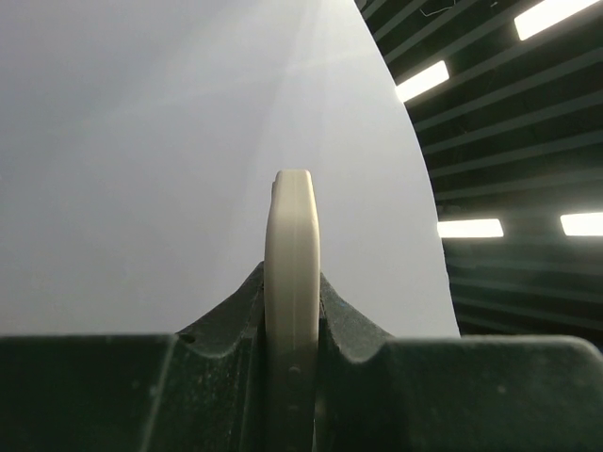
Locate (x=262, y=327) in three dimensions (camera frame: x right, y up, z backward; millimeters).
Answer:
(-8, -24, -88)

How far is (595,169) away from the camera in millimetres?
1970

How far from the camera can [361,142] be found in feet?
2.410

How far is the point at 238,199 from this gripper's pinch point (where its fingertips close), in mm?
507

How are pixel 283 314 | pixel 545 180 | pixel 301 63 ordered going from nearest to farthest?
1. pixel 283 314
2. pixel 301 63
3. pixel 545 180

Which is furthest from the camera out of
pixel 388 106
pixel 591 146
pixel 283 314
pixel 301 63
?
pixel 591 146

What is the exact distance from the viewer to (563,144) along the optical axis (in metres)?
2.069

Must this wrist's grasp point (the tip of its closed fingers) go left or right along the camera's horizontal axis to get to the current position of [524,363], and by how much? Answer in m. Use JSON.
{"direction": "right", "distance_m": 0.022}

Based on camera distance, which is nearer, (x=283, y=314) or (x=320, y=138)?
(x=283, y=314)

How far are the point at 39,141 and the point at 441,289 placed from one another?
823 millimetres

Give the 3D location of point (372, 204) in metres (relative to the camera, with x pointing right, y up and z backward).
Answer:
(0.157, 0.049, -0.741)

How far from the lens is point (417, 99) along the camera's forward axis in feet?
9.509

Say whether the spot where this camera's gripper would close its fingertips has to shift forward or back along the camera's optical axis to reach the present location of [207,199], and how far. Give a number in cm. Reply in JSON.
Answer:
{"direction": "forward", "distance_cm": 47.5}

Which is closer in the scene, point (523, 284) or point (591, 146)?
point (591, 146)

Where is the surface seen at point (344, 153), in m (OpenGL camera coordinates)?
(0.097, 0.148, -0.719)

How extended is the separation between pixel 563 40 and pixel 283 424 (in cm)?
258.7

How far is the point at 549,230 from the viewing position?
2.269 metres

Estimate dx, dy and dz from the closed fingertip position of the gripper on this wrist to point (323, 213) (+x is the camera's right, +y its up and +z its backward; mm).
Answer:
(57, 48, -550)

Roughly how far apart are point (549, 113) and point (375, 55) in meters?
1.889

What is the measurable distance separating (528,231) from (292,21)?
7.602 ft

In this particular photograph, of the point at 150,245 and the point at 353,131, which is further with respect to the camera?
the point at 353,131

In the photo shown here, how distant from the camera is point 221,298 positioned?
63.9 centimetres

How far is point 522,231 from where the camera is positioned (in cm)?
242.0

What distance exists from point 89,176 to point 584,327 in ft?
9.173

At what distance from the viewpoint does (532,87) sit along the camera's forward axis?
6.996 ft

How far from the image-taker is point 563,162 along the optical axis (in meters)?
2.097

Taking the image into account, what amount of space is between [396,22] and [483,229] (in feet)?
5.678
